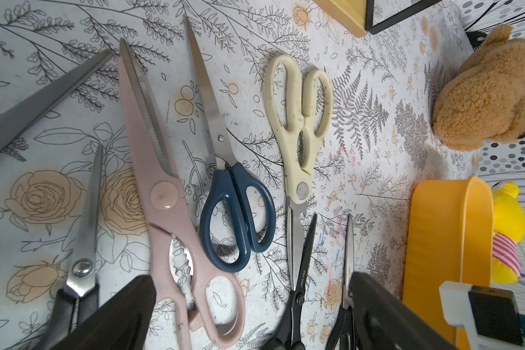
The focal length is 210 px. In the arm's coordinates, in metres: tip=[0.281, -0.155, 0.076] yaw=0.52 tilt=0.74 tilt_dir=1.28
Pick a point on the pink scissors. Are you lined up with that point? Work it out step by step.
Pink scissors: at (161, 195)
Spot straight below the gripper: (203, 246)
Offset right in the picture ≈ -0.024 m
Offset up in the picture ≈ 0.032 m
Picture right, in the arm's axes = (cos(yaw), sin(yaw)) = (cos(0.52), sin(0.52)) = (0.868, 0.497)
Picture up, in the arm's axes = (-sin(yaw), cos(yaw)) = (-0.497, 0.868)
Move = offset right × picture right + offset up × picture up = -0.024 × (0.868, 0.497) + 0.032 × (-0.497, 0.868) = (-0.037, 0.016) m
Target = tip + move = (0.281, -0.155) + (-0.037, 0.016) = (0.244, -0.139) m
Length of the move = √((-0.037)² + 0.016²) = 0.040 m
Lined up (within 0.02 m)? 0.040 ≥ 0.02, so no
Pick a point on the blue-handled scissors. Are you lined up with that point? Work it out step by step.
Blue-handled scissors: at (237, 221)
Spot straight below the gripper: (203, 246)
Offset right in the picture ≈ 0.026 m
Offset up in the picture ≈ 0.012 m
Picture right, in the arm's axes = (cos(yaw), sin(yaw)) = (cos(0.52), sin(0.52)) = (0.868, 0.497)
Picture up, in the arm's axes = (-sin(yaw), cos(yaw)) = (-0.497, 0.868)
Move = offset right × picture right + offset up × picture up = 0.026 × (0.868, 0.497) + 0.012 × (-0.497, 0.868) = (0.017, 0.023) m
Target = tip + move = (0.281, -0.155) + (0.017, 0.023) = (0.298, -0.132) m
Length of the move = √(0.017² + 0.023²) = 0.029 m
Lined up (within 0.02 m)? 0.029 ≥ 0.02, so no
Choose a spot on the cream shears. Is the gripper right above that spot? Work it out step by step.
Cream shears: at (298, 129)
Spot straight below the gripper: (203, 246)
Offset right in the picture ≈ 0.090 m
Offset up in the picture ≈ 0.080 m
Picture right, in the arm's axes = (cos(yaw), sin(yaw)) = (cos(0.52), sin(0.52)) = (0.868, 0.497)
Picture up, in the arm's axes = (-sin(yaw), cos(yaw)) = (-0.497, 0.868)
Move = offset right × picture right + offset up × picture up = 0.090 × (0.868, 0.497) + 0.080 × (-0.497, 0.868) = (0.038, 0.114) m
Target = tip + move = (0.281, -0.155) + (0.038, 0.114) = (0.319, -0.041) m
Length of the move = √(0.038² + 0.114²) = 0.120 m
Lined up (within 0.02 m)? 0.120 ≥ 0.02, so no
